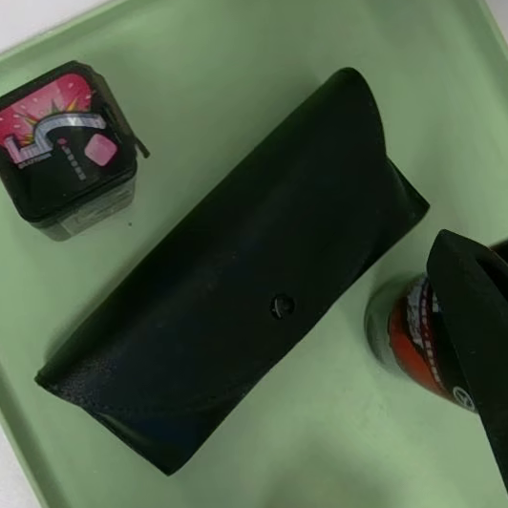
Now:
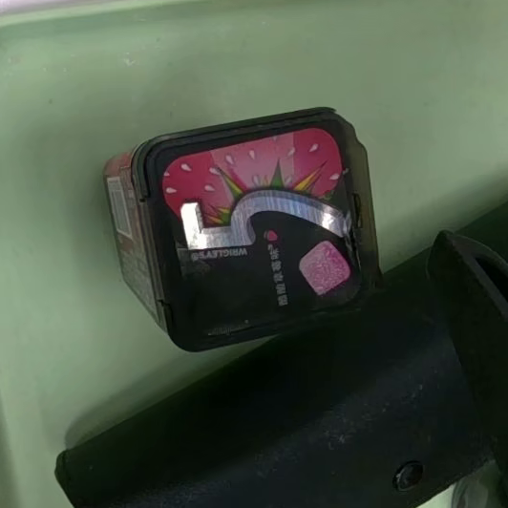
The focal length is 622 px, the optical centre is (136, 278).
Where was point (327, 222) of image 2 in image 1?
[92, 123]
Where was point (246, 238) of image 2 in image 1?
[47, 147]
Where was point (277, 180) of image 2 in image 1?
[55, 109]
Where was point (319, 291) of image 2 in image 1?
[102, 164]
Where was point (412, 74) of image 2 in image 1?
[210, 39]
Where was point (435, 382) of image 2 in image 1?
[270, 229]
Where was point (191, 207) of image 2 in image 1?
[9, 139]
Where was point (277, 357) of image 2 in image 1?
[160, 251]
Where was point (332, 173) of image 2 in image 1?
[86, 95]
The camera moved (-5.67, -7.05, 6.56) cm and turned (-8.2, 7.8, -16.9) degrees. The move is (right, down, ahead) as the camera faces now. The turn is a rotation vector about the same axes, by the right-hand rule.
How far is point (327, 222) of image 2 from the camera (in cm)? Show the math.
In image 1: (92, 123)
Lens distortion: small
Corrected for the turn = (92, 123) rotated by (8.2, -7.8, 16.9) degrees = (66, 3)
Disparity in x = 66 − 327 = -261 px
Pixels from centre = 66 − 136 = -70 px
Depth = (focal length × move right − pixels from centre × move ahead) / disparity = (622 × (-5.67) − (-70) × 6.56) / (-261) = (-3526.74 − (-459.2)) / (-261) = -3067.54 / (-261) = 11.8 cm
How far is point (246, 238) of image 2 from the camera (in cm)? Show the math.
In image 1: (47, 147)
Lens distortion: small
Corrected for the turn = (47, 147) rotated by (8.2, -7.8, 16.9) degrees = (13, 12)
Disparity in x = 13 − 246 = -233 px
Pixels from centre = 13 − 136 = -123 px
Depth = (focal length × move right − pixels from centre × move ahead) / disparity = (622 × (-5.67) − (-123) × 6.56) / (-233) = (-3526.74 − (-806.88)) / (-233) = -2719.86 / (-233) = 11.7 cm
